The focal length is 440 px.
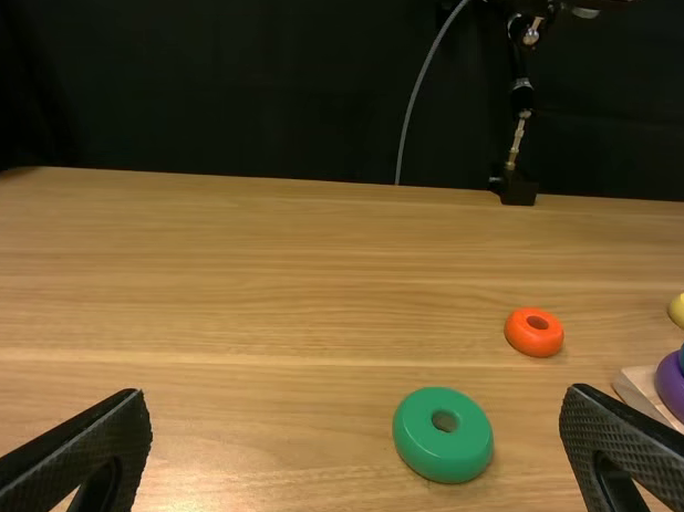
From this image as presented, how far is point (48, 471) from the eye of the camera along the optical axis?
60mm

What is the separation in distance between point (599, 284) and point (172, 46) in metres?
0.621

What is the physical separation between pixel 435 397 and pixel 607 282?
27.4 cm

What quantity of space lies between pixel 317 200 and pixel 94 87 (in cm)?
38.4

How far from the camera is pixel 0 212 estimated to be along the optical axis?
1.527ft

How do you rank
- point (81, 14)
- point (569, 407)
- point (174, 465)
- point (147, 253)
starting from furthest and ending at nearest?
point (81, 14), point (147, 253), point (174, 465), point (569, 407)

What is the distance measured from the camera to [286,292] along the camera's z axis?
37.8 cm

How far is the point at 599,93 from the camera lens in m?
0.660

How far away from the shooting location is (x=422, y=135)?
68.4 cm

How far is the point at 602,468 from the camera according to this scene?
0.222 ft

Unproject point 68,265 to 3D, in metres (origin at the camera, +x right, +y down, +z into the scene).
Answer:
(-0.246, 0.009, 0.389)

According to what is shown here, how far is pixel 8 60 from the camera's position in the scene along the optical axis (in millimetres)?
573

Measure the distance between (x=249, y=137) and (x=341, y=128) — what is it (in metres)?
0.145

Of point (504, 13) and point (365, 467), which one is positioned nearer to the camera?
point (365, 467)

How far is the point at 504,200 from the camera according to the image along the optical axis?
23.04 inches

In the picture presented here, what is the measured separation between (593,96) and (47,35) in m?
0.803

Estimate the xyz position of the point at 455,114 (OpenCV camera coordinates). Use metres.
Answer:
(0.177, -0.220, 0.669)

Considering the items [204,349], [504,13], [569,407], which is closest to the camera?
[569,407]

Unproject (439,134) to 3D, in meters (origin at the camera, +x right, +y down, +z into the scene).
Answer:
(0.155, -0.193, 0.684)

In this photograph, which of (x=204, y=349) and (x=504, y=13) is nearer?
(x=204, y=349)

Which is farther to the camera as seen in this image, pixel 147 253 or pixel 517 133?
pixel 517 133

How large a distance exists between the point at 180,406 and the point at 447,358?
0.610 ft

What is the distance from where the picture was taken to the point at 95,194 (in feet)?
1.721
